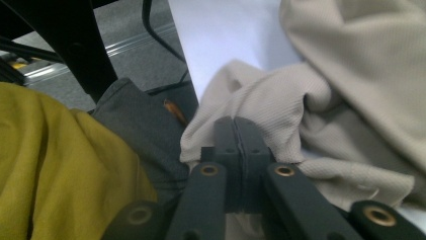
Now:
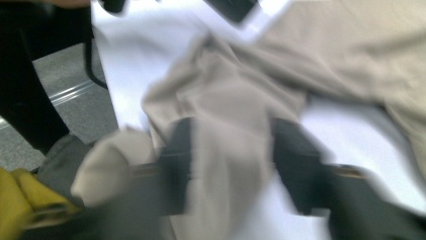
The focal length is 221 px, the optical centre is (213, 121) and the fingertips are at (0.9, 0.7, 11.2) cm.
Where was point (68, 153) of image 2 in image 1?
[123, 95]
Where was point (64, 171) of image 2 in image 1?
[118, 113]
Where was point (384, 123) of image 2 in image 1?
out of view
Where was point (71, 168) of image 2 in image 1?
[125, 111]
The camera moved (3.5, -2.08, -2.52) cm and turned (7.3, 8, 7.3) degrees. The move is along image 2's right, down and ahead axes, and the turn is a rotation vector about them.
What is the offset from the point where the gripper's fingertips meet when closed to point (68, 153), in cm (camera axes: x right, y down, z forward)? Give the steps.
Same point in image 1: (123, 95)
Lens distortion: small, but the shift is too small to rely on once the turn is undone
Estimated depth ≈ 25.7 cm
Right of the camera ≈ -17.0 cm
Down from the camera ≈ 3.8 cm
Offset = (right, down, depth) − fingertips = (-17.0, 3.8, 25.7) − (0.9, 0.7, 11.2) = (-17.9, 3.1, 14.5) cm
Between the fingers? no
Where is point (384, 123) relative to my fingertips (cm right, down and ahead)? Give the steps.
Same point in image 1: out of view, so can't triangulate
Estimated depth ≈ 16.5 cm
Right of the camera = (x − centre x) × depth ÷ focal length = (384 − 213) × 16.5 ÷ 221 = 12.8 cm
Down from the camera = (y − centre y) × depth ÷ focal length = (123 − 121) × 16.5 ÷ 221 = 0.1 cm
Offset = (right, down, depth) − fingertips = (12.8, 0.1, 16.5) − (0.9, 0.7, 11.2) = (11.9, -0.6, 5.3) cm
Between the fingers? no
